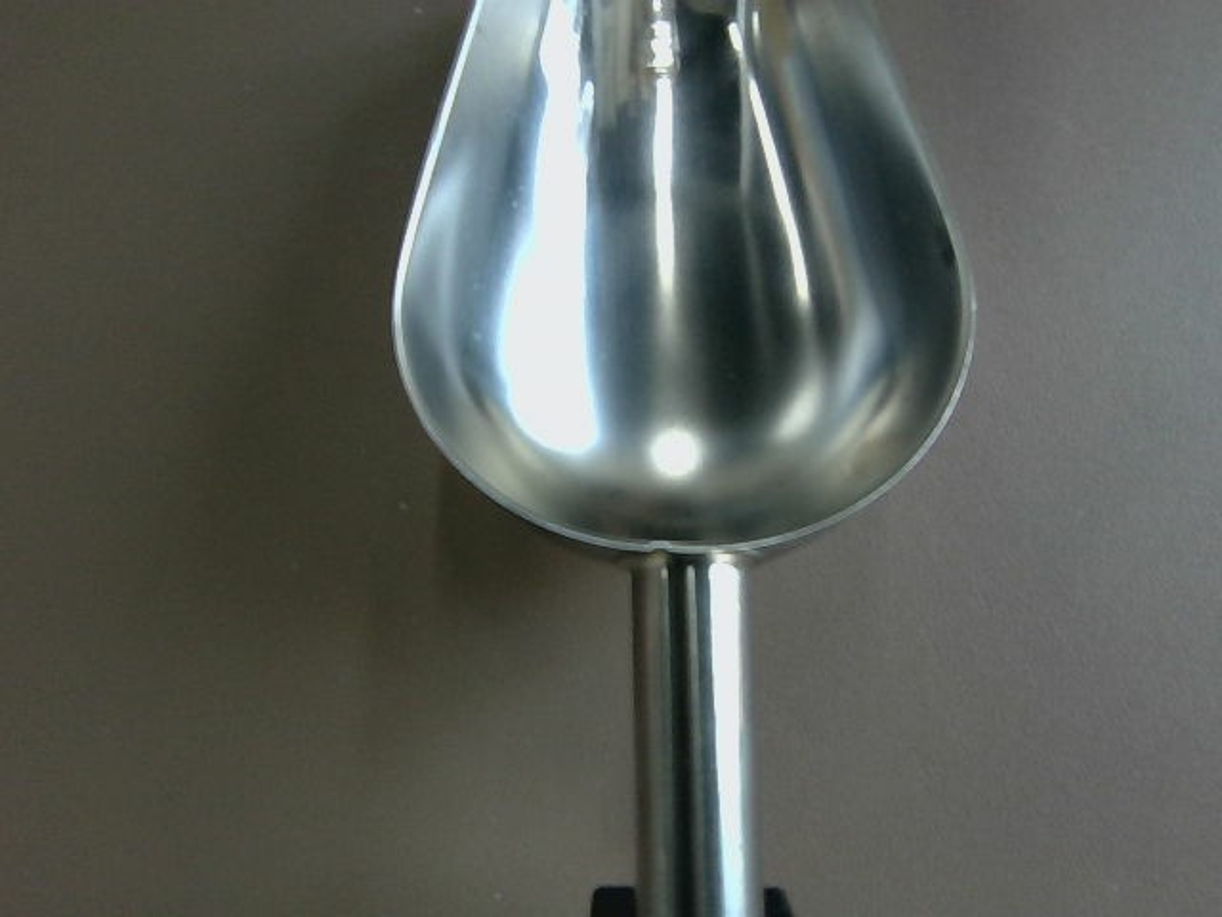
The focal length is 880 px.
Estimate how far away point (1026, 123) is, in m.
0.198
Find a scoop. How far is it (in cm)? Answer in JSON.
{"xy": [684, 310], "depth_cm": 14.6}
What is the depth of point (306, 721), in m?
0.185
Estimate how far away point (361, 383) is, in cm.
19.5
